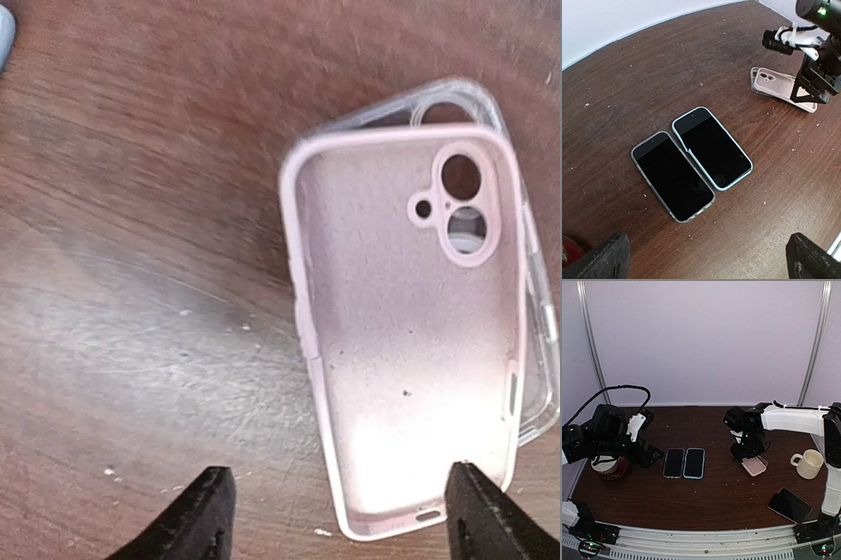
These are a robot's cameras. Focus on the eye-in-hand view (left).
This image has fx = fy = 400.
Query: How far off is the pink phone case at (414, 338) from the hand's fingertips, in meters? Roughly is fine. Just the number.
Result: 0.06
